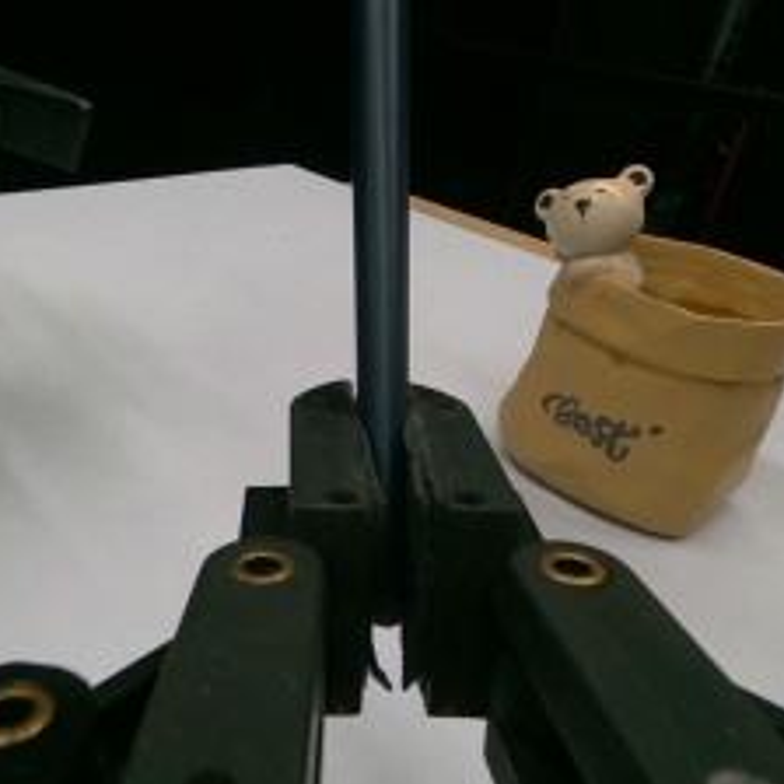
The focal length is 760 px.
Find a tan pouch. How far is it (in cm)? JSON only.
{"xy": [638, 400], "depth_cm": 22.7}
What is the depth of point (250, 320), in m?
0.374
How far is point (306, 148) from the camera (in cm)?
152.9
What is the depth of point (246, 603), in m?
0.062
